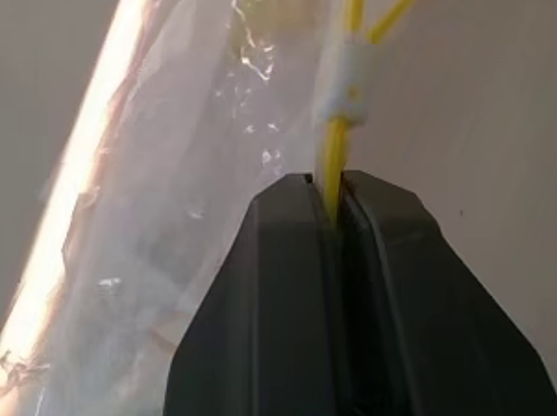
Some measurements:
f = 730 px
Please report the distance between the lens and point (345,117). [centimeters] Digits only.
9.7
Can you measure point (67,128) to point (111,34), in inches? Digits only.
1.8
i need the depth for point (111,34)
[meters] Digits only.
0.308
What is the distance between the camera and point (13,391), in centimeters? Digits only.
24.0
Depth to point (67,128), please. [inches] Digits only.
11.8
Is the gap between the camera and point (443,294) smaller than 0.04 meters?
No.
